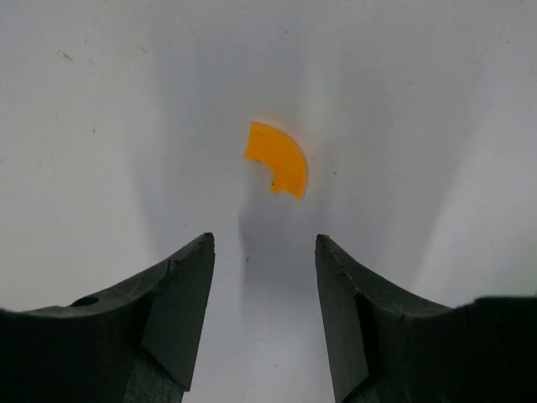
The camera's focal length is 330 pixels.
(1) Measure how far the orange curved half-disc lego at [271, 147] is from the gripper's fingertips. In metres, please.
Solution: 0.045 m
